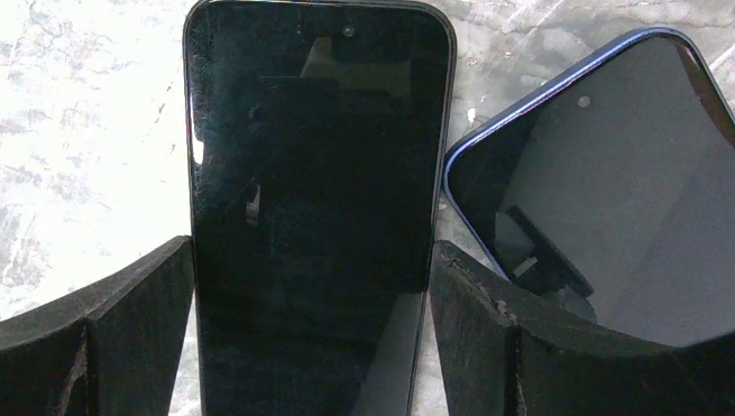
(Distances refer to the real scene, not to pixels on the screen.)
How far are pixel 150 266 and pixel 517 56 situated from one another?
0.110 metres

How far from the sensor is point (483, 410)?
100mm

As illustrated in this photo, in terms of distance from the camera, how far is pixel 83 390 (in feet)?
0.258

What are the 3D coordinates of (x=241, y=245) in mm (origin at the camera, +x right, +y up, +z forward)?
(-37, -11, 142)

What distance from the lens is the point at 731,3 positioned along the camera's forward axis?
13.0 cm

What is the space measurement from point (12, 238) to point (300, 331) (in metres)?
0.105

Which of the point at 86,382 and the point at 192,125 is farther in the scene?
the point at 192,125

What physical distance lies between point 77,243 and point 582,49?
16.8cm

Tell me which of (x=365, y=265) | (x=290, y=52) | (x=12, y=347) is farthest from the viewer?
(x=365, y=265)

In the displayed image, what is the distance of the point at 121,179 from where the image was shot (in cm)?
15.1

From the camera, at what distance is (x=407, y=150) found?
0.443ft

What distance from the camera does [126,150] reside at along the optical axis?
148 millimetres

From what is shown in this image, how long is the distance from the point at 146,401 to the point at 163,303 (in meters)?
0.022

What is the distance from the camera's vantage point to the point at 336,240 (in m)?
0.143

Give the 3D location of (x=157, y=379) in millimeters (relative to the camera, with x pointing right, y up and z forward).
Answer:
(-49, -40, 112)

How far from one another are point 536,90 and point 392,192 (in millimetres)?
49

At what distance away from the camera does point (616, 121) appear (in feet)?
0.436

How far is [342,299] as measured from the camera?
150 mm

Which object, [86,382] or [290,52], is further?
[290,52]

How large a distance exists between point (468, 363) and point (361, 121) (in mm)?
66

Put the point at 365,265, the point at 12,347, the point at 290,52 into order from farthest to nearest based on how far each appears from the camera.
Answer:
the point at 365,265 > the point at 290,52 > the point at 12,347

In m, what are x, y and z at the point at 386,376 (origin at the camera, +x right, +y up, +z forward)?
(0.006, -0.055, 0.161)

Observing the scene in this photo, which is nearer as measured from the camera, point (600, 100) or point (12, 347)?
point (12, 347)
